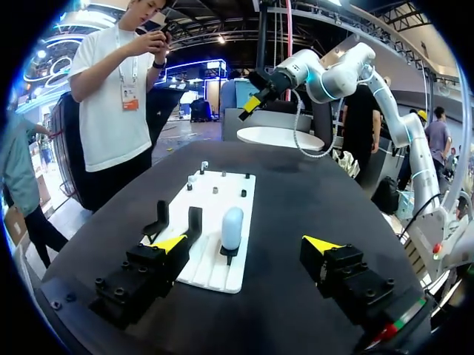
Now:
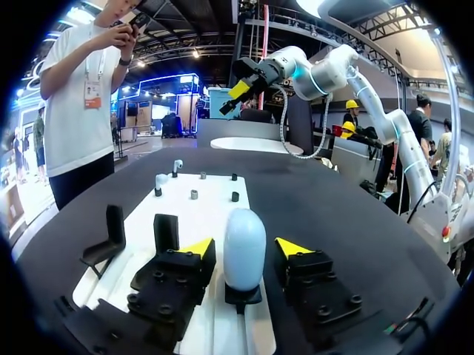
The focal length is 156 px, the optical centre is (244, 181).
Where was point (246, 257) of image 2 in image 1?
[231, 233]
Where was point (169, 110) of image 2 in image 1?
[198, 95]
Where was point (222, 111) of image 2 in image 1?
[241, 117]
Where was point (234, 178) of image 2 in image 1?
[247, 177]
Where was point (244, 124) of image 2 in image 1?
[270, 114]
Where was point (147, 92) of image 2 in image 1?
[173, 77]
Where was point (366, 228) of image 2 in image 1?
[343, 229]
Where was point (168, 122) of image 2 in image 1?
[197, 107]
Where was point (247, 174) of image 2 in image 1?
[262, 172]
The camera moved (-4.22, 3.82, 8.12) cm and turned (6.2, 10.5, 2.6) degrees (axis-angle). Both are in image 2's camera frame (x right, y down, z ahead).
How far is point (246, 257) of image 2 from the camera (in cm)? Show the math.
Same point in image 1: (231, 233)
Lens distortion: too large to triangulate
Depth ≈ 7.4 cm
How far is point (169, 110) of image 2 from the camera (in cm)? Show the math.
Same point in image 1: (198, 95)
Lens distortion: too large to triangulate
Depth ≈ 539.3 cm
